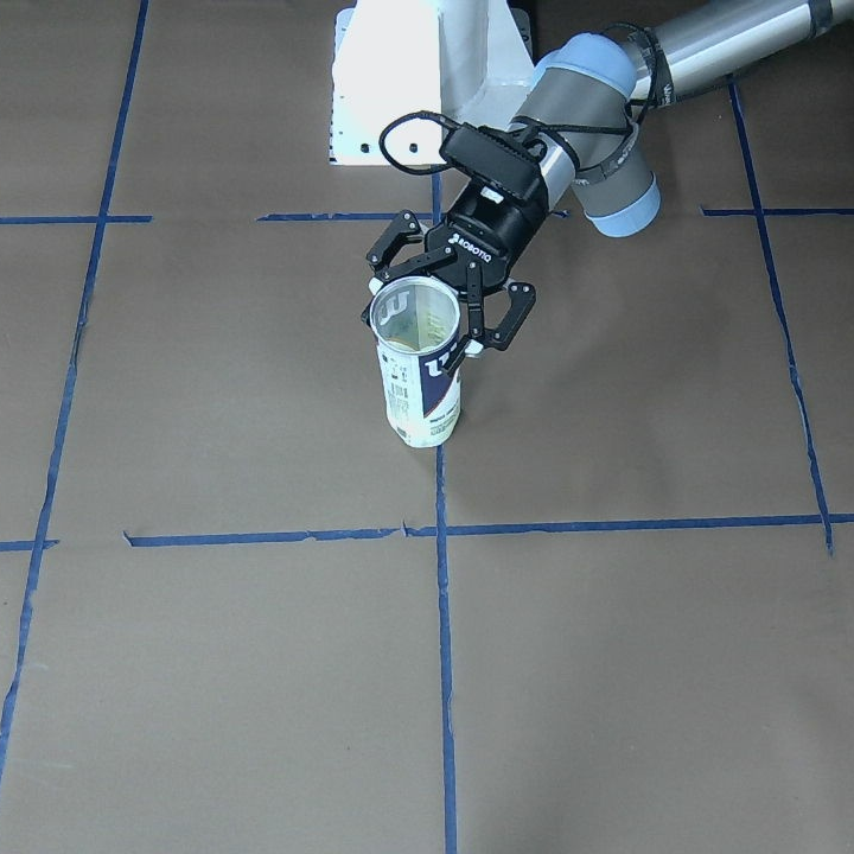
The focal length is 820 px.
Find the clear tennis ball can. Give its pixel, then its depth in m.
(415, 319), 0.764 m
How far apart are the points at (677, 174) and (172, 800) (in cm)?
89.1
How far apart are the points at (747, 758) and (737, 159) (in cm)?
72.5
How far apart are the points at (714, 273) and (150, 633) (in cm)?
73.1
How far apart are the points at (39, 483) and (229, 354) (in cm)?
23.1
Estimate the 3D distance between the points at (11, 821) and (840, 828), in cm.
72.7
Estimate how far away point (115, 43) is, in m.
1.077
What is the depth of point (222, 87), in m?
1.064
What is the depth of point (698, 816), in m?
0.735
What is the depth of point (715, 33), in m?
0.839
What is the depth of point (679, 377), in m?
0.920
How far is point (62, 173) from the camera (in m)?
0.997
